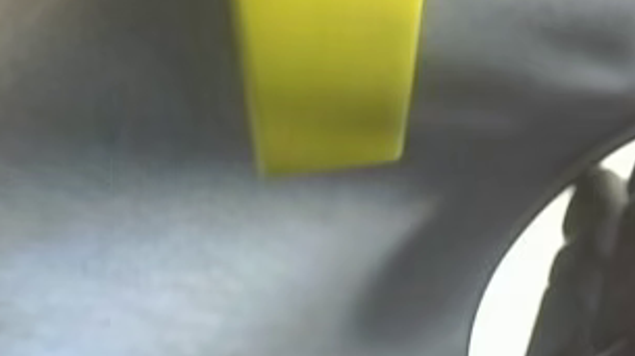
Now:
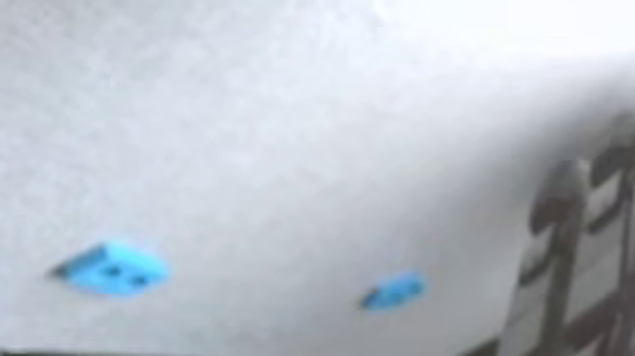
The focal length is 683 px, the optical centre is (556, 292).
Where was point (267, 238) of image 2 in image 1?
out of view
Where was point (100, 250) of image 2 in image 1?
out of view
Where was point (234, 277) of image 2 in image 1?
out of view
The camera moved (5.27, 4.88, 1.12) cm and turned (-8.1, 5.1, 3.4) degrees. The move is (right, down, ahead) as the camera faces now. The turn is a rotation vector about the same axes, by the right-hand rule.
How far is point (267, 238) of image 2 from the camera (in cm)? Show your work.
Match in image 1: out of view, so can't triangulate
Estimated depth: about 38.0 cm
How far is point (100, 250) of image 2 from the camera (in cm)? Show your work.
Match in image 1: out of view, so can't triangulate
Estimated depth: about 30.9 cm
